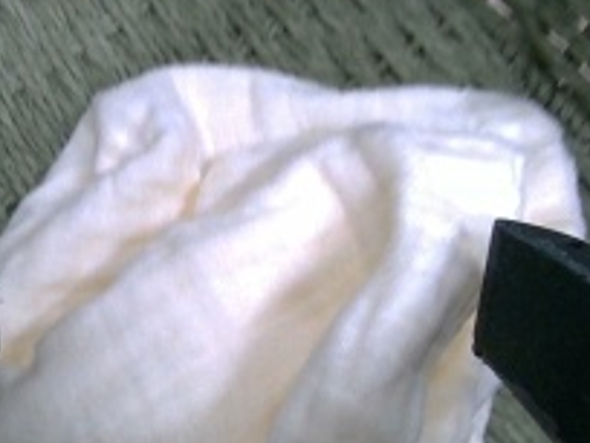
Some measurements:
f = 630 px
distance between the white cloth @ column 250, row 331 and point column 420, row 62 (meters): 0.101
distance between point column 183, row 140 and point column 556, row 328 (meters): 0.079
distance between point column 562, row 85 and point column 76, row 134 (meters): 0.123
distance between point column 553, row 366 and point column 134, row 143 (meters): 0.091
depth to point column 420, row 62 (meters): 0.175
